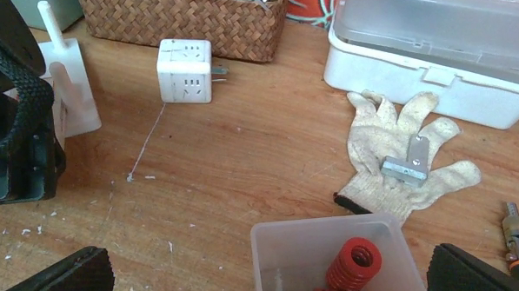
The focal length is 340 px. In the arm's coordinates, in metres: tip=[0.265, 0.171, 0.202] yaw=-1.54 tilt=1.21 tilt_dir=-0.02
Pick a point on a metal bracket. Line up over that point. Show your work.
Metal bracket: pixel (411, 172)
Spot straight below the gripper: below the image
Offset right in the image ≈ 0.165 m
Offset up in the image ≈ 0.173 m
Image right, in the arm's axes = (cos(yaw), sin(yaw)) = (cos(-1.54), sin(-1.54)) = (0.031, -1.000)
Image up, in the arm's axes = (-sin(yaw), cos(yaw)) = (1.000, 0.031)
Move = offset right × image right + offset up × image up = 0.165 × (0.031, -1.000) + 0.173 × (1.000, 0.031) = (0.178, -0.160) m
Target = tip + move = (0.265, 0.171) + (0.178, -0.160) = (0.443, 0.011) m
Distance to move = √(0.178² + (-0.160)²) = 0.239 m
Already lined up (within 0.02 m)? 0.239 ≥ 0.02, so no
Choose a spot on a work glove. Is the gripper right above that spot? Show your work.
Work glove: pixel (378, 135)
Spot straight below the gripper: below the image
Offset right in the image ≈ 0.148 m
Offset up in the image ≈ 0.236 m
Image right, in the arm's axes = (cos(yaw), sin(yaw)) = (cos(-1.54), sin(-1.54)) = (0.031, -1.000)
Image up, in the arm's axes = (-sin(yaw), cos(yaw)) = (1.000, 0.031)
Move = offset right × image right + offset up × image up = 0.148 × (0.031, -1.000) + 0.236 × (1.000, 0.031) = (0.241, -0.141) m
Target = tip + move = (0.265, 0.171) + (0.241, -0.141) = (0.506, 0.030) m
Distance to move = √(0.241² + (-0.141)²) = 0.279 m
Lined up (within 0.02 m)? 0.279 ≥ 0.02, so no
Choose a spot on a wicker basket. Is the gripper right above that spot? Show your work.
Wicker basket: pixel (127, 12)
Spot straight below the gripper: below the image
Offset right in the image ≈ -0.167 m
Offset up in the image ≈ 0.367 m
Image right, in the arm's axes = (cos(yaw), sin(yaw)) = (cos(-1.54), sin(-1.54)) = (0.031, -1.000)
Image up, in the arm's axes = (-sin(yaw), cos(yaw)) = (1.000, 0.031)
Move = offset right × image right + offset up × image up = -0.167 × (0.031, -1.000) + 0.367 × (1.000, 0.031) = (0.362, 0.178) m
Target = tip + move = (0.265, 0.171) + (0.362, 0.178) = (0.627, 0.349) m
Distance to move = √(0.362² + 0.178²) = 0.403 m
Lined up (within 0.02 m)? 0.403 ≥ 0.02, so no
